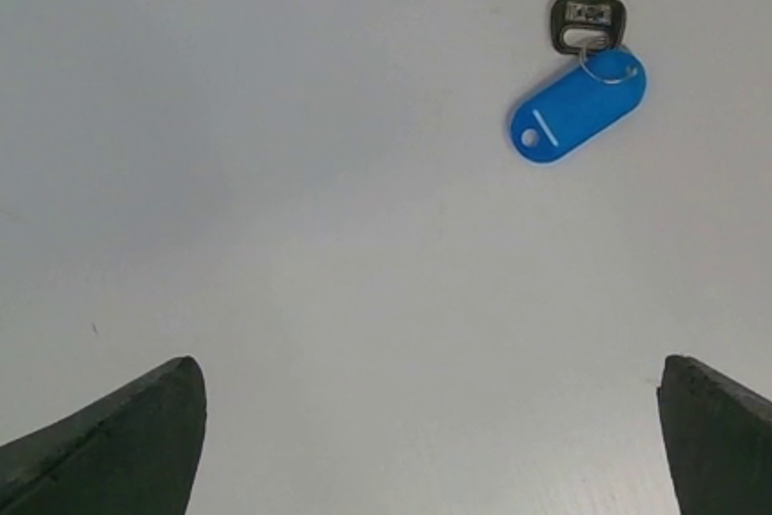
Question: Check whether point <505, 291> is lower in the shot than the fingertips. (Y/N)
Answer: N

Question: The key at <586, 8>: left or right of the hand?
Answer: right

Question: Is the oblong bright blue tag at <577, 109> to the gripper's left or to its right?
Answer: right

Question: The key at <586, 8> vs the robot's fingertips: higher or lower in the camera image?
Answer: higher

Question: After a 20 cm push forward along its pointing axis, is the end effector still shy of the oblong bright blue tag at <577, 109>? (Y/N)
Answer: N

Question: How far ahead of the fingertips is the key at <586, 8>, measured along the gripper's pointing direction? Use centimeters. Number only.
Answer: 15.3

